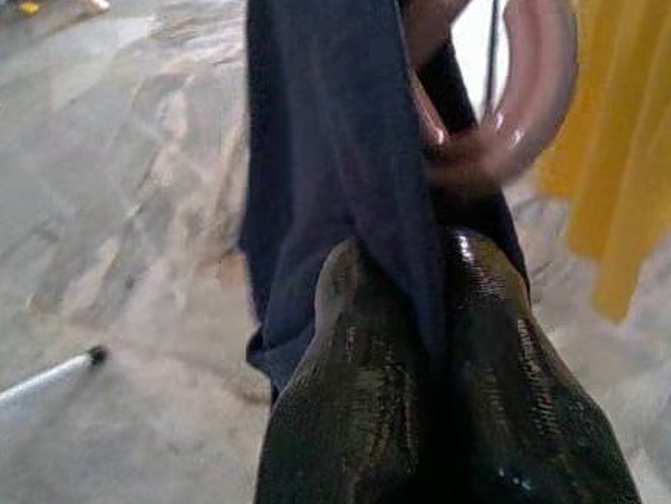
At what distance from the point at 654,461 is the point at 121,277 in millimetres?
907

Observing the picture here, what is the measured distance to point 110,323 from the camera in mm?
1096

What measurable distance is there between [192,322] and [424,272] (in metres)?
1.029

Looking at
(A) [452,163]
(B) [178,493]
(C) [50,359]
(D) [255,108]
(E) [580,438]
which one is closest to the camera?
(E) [580,438]

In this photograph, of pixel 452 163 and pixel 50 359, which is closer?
pixel 452 163

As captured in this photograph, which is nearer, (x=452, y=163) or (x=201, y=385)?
(x=452, y=163)

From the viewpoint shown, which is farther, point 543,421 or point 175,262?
point 175,262

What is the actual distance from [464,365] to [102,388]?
103.9 cm

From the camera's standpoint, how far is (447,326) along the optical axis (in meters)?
0.070

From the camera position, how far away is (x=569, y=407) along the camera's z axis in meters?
0.060

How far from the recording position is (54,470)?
93.5cm

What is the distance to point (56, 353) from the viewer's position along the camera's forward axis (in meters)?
1.077

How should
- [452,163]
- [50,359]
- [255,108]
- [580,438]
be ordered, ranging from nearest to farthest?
[580,438] → [452,163] → [255,108] → [50,359]

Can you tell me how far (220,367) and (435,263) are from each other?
0.961m

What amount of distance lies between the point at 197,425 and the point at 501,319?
3.061 ft

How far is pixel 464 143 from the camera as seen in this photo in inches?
3.23

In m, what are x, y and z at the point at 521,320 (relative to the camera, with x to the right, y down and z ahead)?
(0.020, 0.007, 0.067)

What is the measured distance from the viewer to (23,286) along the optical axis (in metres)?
1.196

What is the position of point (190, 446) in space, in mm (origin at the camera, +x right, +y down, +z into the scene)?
(-204, 277, 921)

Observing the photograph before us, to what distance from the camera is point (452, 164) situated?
0.083 metres

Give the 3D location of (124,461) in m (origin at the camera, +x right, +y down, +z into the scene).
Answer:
(-0.298, 0.298, 0.924)

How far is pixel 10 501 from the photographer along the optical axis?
3.008 feet

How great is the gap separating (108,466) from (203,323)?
0.252 meters
